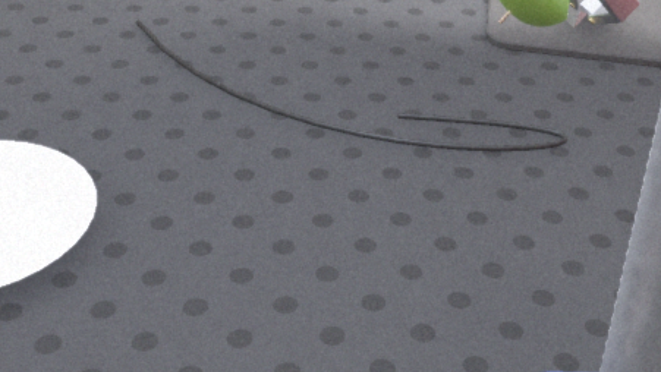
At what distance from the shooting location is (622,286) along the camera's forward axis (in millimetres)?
292

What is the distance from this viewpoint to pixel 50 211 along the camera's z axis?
2.297ft

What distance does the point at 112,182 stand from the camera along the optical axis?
743mm

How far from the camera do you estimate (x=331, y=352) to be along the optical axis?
0.599 meters

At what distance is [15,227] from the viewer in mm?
687

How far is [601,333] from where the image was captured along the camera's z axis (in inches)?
24.37

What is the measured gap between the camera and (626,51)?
939mm

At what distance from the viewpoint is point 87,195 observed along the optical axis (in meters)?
0.696

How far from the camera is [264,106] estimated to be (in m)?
0.837
